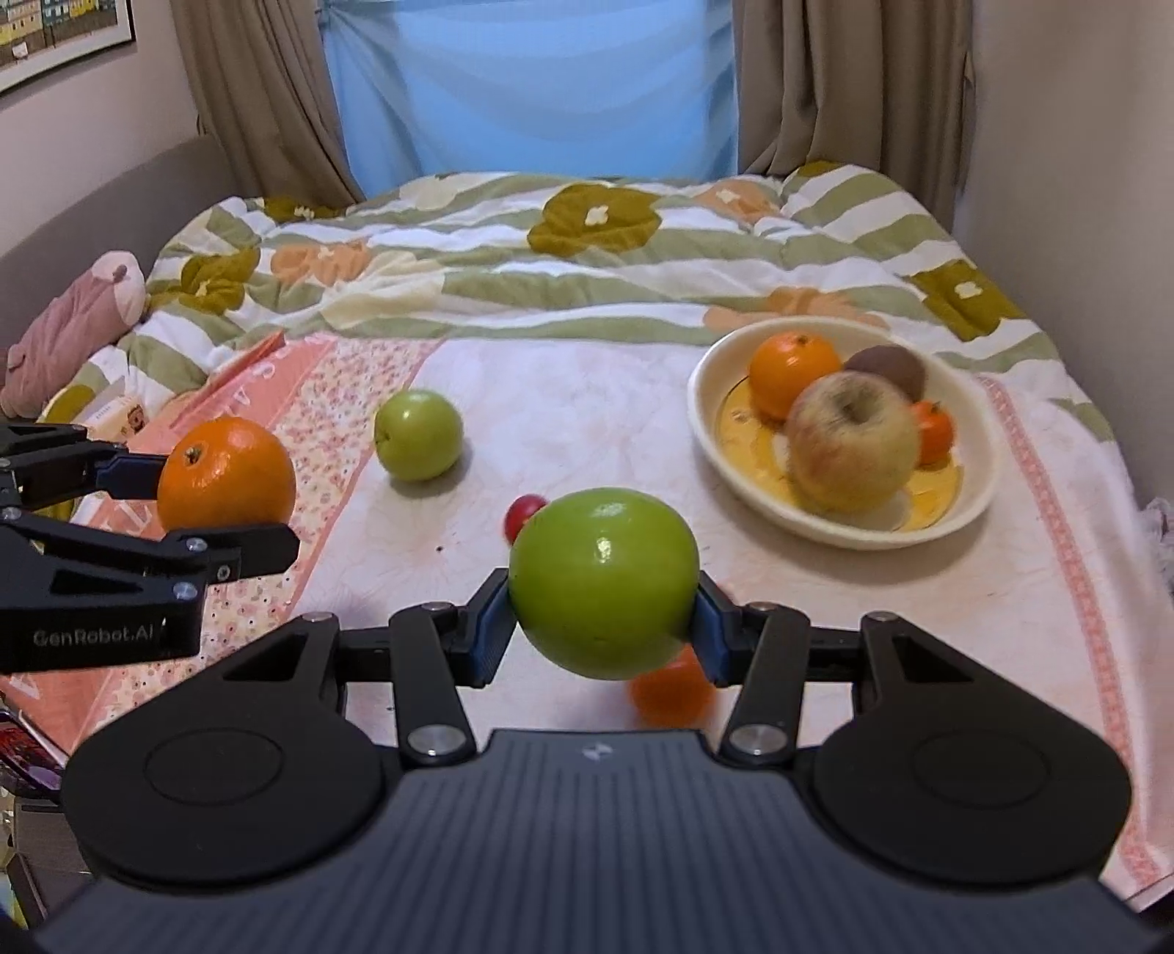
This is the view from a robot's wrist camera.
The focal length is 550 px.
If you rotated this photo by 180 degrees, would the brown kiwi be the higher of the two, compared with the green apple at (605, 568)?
no

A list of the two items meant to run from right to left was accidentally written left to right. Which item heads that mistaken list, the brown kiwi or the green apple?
the green apple

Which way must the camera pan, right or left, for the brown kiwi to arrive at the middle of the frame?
right

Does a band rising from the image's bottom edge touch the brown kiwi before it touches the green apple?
no

